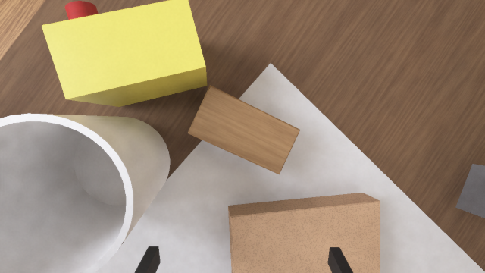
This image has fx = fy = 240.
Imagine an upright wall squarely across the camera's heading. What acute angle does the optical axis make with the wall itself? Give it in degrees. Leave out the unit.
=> 9
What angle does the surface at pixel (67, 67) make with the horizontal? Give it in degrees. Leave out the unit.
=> 0
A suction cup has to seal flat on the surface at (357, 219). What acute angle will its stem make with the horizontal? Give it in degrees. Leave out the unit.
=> 90
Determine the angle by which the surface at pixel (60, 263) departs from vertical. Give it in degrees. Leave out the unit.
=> 0
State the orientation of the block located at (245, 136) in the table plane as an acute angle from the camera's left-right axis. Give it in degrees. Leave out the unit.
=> 25
